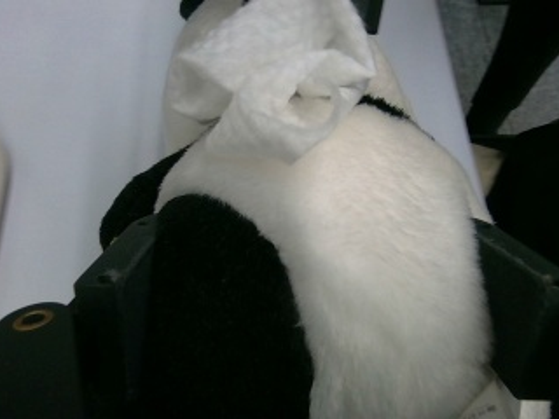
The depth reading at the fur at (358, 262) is 8.5 cm.
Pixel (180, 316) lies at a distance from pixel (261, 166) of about 3.9 cm.
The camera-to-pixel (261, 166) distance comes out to 9.3 cm.
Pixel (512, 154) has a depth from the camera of 38.8 cm.
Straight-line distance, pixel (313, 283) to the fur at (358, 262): 1.1 cm.
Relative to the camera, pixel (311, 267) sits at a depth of 8.5 cm.
